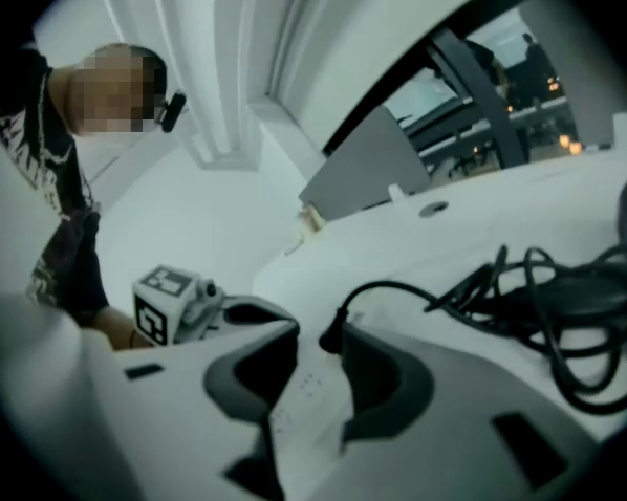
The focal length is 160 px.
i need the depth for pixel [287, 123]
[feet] around 3.0 ft
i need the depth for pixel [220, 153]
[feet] around 5.0 ft
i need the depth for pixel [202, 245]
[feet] around 4.8 ft
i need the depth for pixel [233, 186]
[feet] around 5.1 ft
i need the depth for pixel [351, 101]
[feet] around 1.8 ft
